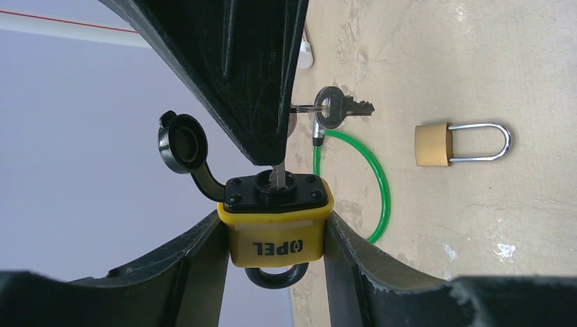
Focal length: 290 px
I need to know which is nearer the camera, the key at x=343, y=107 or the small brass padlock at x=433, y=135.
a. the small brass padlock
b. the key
b
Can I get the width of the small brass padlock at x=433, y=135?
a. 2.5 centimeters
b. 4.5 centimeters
b
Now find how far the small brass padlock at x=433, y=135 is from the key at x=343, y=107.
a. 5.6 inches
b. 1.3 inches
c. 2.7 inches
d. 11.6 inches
d
